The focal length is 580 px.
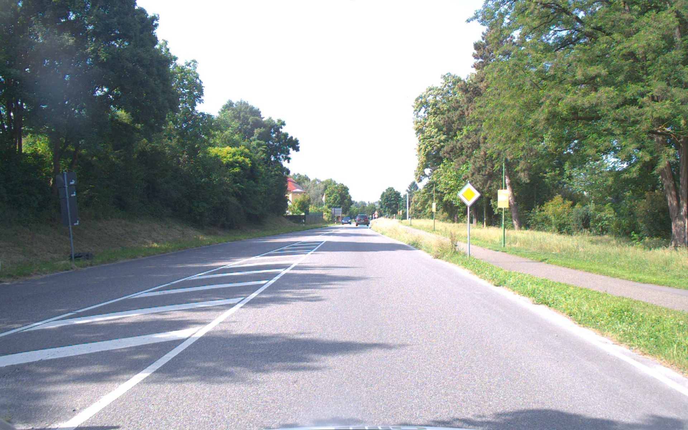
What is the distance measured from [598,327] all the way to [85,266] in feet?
51.1

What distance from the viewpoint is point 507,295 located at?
39.1 feet

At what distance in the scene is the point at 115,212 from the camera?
32.2 metres

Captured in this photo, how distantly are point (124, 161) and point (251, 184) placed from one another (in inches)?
690

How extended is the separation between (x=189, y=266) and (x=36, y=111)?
39.6 ft

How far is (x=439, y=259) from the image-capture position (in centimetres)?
2130

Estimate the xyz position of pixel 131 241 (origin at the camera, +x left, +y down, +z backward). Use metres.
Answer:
(10.89, 1.42, -28.84)

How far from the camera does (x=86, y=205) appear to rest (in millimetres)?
30346

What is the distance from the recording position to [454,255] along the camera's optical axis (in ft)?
68.2

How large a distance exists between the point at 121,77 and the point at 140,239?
852cm

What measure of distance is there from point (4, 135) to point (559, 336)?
22.6 meters

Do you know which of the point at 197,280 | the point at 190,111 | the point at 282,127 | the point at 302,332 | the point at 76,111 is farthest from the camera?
the point at 282,127

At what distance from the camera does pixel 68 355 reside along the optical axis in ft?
20.5

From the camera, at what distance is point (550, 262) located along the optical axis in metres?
19.9

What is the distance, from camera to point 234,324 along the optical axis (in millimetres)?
8298

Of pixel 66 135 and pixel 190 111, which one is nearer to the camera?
pixel 66 135

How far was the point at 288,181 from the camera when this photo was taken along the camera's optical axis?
6632 centimetres

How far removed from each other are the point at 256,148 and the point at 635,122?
144 ft

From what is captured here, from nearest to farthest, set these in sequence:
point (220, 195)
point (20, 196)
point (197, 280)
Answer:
point (197, 280), point (20, 196), point (220, 195)

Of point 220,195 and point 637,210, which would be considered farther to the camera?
point 220,195

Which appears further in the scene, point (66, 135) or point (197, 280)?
point (66, 135)

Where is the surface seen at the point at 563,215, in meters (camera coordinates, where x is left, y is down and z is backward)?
(-15.24, 0.26, -41.14)

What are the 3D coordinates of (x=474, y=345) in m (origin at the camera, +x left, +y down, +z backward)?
(-1.54, 1.57, -7.15)
